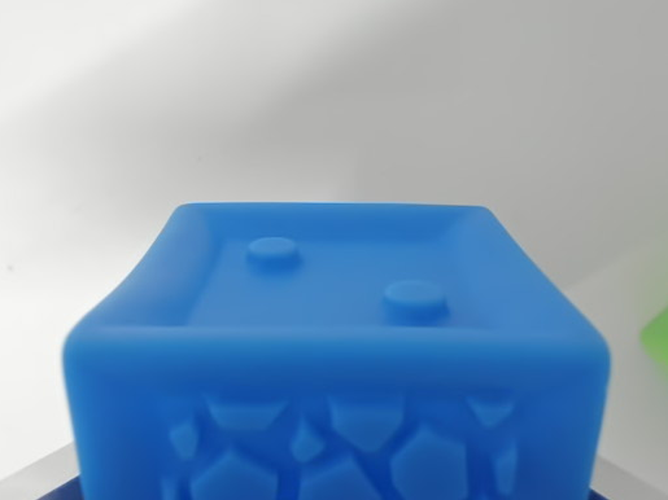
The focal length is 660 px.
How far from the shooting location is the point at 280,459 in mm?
74

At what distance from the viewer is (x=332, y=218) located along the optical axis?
105 mm

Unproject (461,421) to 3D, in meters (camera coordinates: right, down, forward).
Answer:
(0.014, 0.019, 0.073)

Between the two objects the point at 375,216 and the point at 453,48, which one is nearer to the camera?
the point at 375,216

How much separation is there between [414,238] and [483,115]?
58 millimetres

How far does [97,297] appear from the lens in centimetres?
16.6

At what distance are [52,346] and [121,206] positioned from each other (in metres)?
0.043

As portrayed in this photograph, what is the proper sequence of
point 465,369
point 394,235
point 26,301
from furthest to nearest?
point 26,301 > point 394,235 > point 465,369

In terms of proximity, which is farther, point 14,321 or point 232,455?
point 14,321

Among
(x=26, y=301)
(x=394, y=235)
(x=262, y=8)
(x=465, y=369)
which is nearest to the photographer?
(x=465, y=369)

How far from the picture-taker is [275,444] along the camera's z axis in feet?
0.239

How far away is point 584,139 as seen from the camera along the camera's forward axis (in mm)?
150

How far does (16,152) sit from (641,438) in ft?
0.566

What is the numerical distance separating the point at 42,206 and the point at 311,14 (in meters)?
0.078

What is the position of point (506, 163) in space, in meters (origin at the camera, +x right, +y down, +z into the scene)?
(0.040, -0.020, 0.152)

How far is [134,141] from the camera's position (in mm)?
153

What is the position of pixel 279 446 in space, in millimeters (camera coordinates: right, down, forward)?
(-6, 22, 73)

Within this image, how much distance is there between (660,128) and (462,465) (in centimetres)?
10.9

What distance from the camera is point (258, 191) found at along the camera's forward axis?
0.155 meters

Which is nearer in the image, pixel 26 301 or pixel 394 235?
pixel 394 235

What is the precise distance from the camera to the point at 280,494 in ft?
0.247

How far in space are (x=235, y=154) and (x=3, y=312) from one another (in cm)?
7.2

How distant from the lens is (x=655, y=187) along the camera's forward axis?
153 mm
